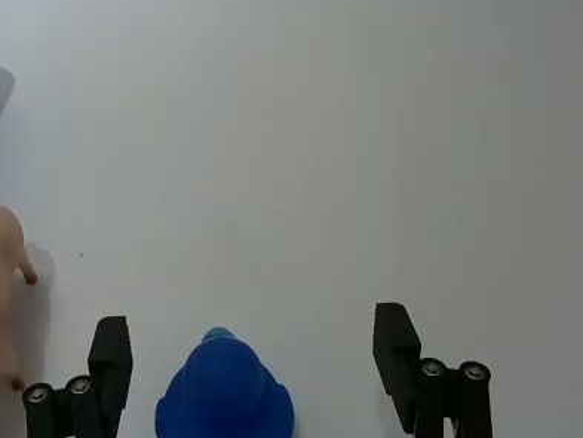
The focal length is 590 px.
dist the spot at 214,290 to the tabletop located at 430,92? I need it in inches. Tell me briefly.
roughly 6.6 inches
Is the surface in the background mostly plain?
Yes, it is.
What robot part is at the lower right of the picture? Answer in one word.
Finger
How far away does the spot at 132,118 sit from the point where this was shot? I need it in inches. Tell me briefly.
11.8 inches.
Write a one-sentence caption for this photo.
A rounded blue object sits between two black gripper fingers above a plain pale surface.
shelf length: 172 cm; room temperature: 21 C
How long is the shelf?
172 cm
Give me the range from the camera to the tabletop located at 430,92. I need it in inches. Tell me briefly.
Looks like 13.0 inches.
